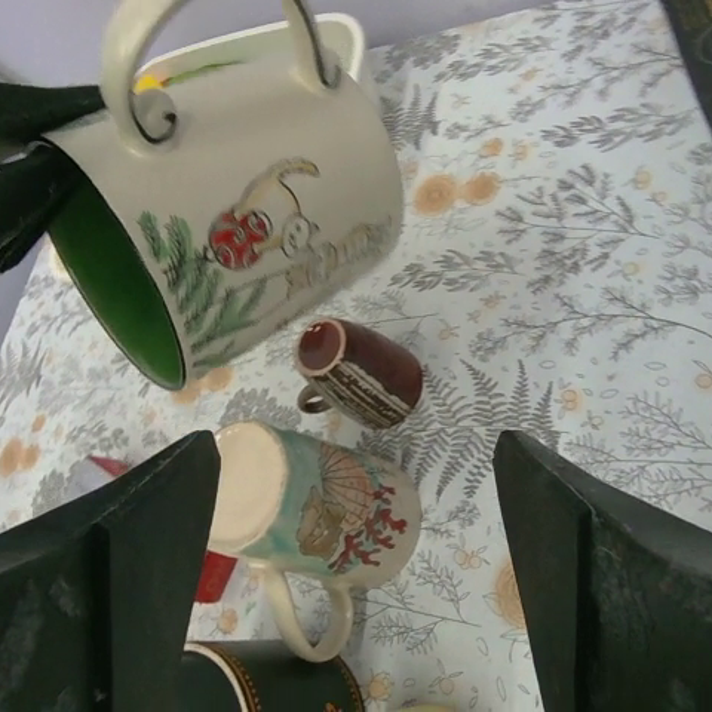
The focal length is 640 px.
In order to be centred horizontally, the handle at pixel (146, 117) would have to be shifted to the right.
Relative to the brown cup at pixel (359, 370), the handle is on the left in the image.
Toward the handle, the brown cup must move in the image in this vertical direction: up.
